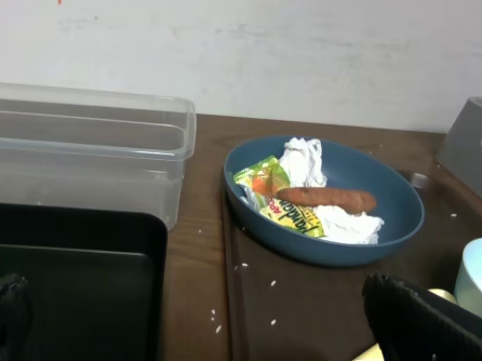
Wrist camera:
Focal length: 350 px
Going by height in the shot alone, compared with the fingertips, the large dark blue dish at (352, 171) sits higher.
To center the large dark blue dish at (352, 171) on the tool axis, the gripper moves 18.9 cm right and 11.9 cm down.
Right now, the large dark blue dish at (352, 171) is 38.0 cm from the gripper tips.
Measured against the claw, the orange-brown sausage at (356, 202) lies right.
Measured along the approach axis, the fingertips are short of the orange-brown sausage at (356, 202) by 24.8 cm.
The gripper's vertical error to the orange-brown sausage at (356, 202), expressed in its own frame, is 12.6 cm down.
